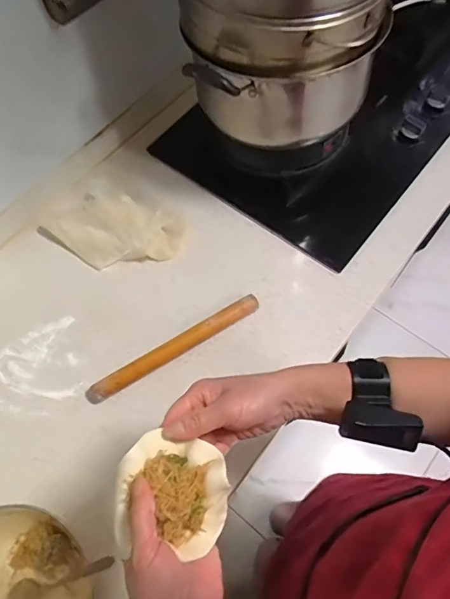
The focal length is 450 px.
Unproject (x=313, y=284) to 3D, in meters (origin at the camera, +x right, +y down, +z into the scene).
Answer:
(0.145, -0.025, 0.745)

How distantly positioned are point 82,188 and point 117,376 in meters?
0.347

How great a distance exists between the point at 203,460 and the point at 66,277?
1.552ft

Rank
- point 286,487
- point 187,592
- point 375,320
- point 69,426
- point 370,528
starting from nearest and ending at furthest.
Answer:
1. point 187,592
2. point 370,528
3. point 69,426
4. point 286,487
5. point 375,320

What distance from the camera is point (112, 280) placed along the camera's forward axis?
764mm

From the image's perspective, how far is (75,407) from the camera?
67.8 cm

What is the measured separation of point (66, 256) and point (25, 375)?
21.4 centimetres

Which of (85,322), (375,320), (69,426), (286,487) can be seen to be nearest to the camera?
(69,426)

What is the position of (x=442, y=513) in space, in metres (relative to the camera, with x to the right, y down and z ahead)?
(0.147, 0.145, 0.307)

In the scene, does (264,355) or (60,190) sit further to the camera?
(60,190)

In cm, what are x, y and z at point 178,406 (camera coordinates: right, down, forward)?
(-4.4, 10.1, 42.9)

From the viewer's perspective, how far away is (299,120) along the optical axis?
711mm

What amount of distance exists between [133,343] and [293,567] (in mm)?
400

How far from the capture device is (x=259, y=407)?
417mm

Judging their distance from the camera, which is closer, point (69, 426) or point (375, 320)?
point (69, 426)

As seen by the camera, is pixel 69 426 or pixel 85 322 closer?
pixel 69 426

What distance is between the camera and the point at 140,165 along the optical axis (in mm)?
873

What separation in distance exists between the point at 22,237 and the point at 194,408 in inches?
21.46

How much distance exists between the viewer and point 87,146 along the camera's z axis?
86.6 centimetres

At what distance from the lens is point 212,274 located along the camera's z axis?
0.764 meters

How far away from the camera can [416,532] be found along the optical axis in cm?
30.9

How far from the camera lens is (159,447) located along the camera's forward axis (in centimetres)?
41.4

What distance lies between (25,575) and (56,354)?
29.9 centimetres
